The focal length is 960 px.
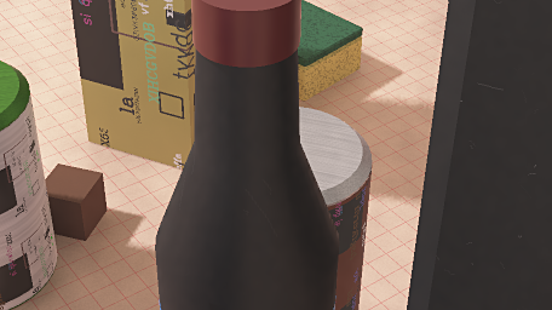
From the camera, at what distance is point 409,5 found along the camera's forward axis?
727mm

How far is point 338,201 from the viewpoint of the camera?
1.189ft

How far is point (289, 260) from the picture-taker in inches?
11.45

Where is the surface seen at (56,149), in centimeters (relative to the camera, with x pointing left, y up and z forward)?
(13.1, 0.3, 57.9)

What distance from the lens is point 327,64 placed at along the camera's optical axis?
0.620m

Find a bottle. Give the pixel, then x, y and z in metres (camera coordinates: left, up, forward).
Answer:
(247, 229), at (0.008, -0.022, 0.284)

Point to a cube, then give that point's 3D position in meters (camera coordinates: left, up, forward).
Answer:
[75, 200], at (0.104, -0.023, 0.502)

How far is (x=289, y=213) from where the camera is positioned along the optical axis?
28.7 cm

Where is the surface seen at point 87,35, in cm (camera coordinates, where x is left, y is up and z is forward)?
(10.4, 6.6, 53.6)

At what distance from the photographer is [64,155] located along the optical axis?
575 mm

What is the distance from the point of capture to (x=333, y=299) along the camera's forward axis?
1.049ft

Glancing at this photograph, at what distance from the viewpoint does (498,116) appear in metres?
0.289
